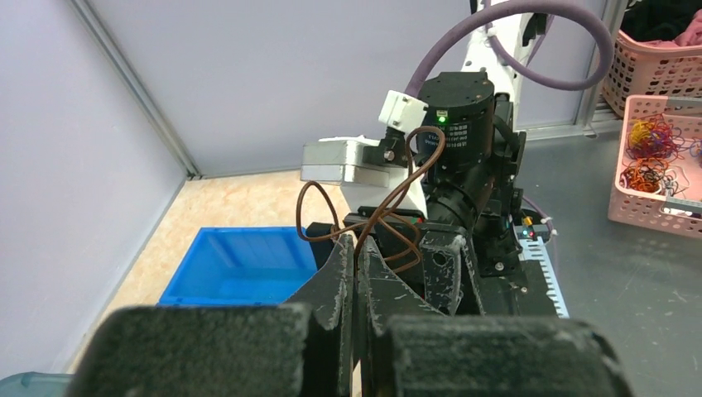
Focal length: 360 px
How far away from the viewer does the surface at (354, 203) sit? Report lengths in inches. 9.5 in
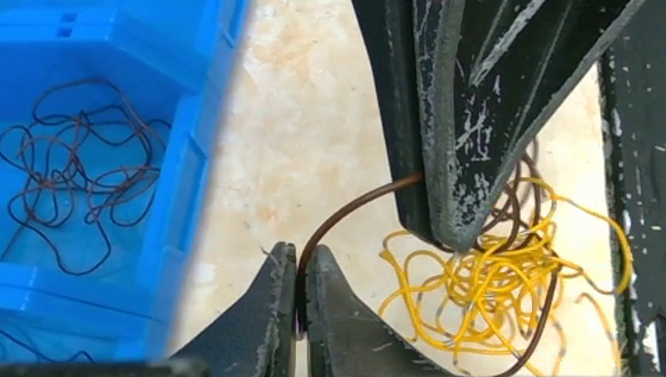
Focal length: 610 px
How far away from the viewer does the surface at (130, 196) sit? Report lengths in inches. 16.4 in
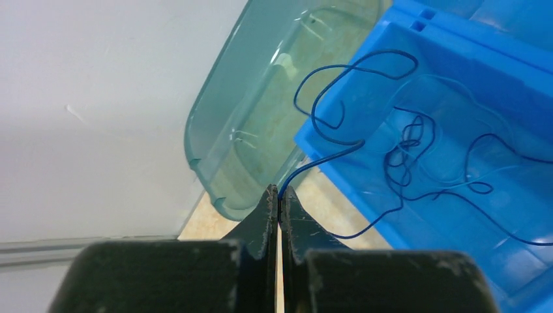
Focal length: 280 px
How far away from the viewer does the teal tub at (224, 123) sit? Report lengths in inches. 20.4 in
